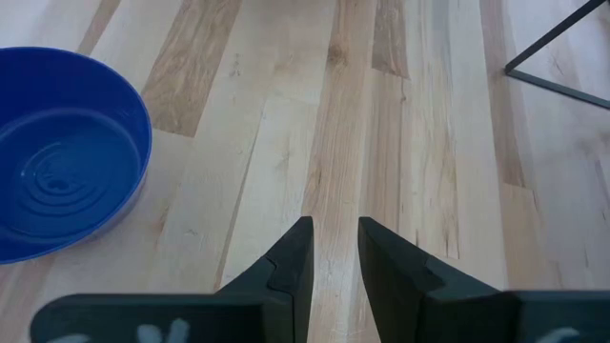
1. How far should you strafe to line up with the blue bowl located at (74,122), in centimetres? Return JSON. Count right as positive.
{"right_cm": -16.3}
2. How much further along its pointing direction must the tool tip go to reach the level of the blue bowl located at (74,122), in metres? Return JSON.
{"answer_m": 0.105}
